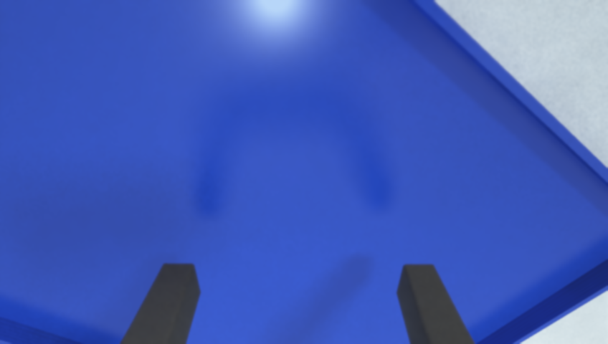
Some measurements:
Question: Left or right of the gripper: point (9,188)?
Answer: Left, that's it.

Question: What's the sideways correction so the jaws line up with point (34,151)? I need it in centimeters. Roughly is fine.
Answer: I'd say 8 centimeters left.

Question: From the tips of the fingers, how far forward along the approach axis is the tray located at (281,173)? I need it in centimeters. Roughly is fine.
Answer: That'd be 2 centimeters.

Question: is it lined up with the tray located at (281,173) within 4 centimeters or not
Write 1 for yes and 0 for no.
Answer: 1

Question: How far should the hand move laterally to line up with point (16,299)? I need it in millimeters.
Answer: Probably 115 millimeters left.

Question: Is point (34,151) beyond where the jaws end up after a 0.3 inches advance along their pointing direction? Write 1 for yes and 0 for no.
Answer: 1

